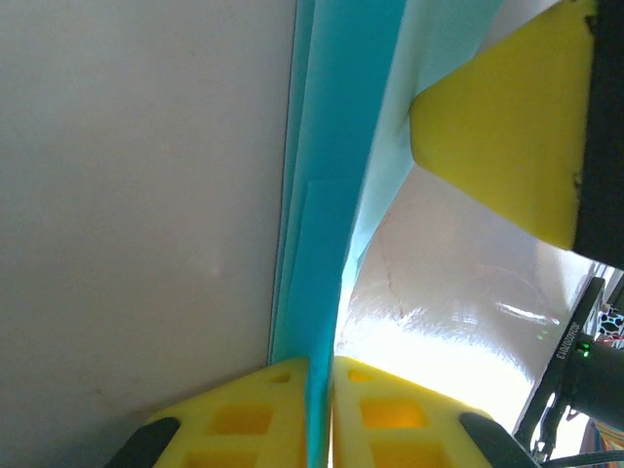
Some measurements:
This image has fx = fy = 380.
Relative to the camera, pixel (342, 29) sits at a depth of 7.5 centimetres.
From the viewpoint of this photo, pixel (146, 366) is 6.7 centimetres away.
Pixel (608, 411) and pixel (259, 426) differ in depth, and the closer of them is pixel (259, 426).
Judging by eye, pixel (474, 186) is 6.7 centimetres from the camera.
As for pixel (303, 178) and pixel (597, 347), the farther away is pixel (597, 347).
